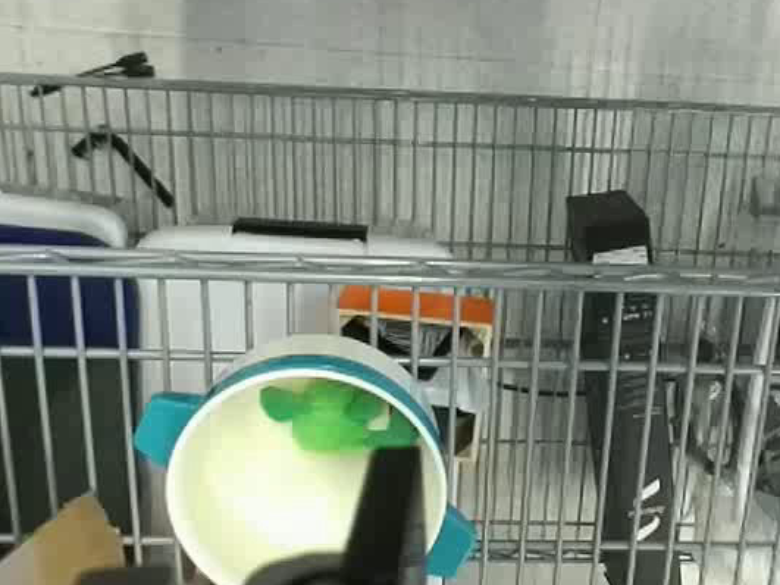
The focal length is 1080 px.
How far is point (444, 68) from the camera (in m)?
1.20
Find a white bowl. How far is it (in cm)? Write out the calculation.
Location: (243, 501)
Edges: (170, 522), (440, 434)
Apparent span = √((440 - 170)² + (522 - 434)²) = 284 px
Real span ≈ 12.9 cm
Distance = focal length × real span / apparent span = 1080 × 12.9 / 284 = 49.1 cm
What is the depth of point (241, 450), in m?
0.51
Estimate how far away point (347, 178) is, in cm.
121.6
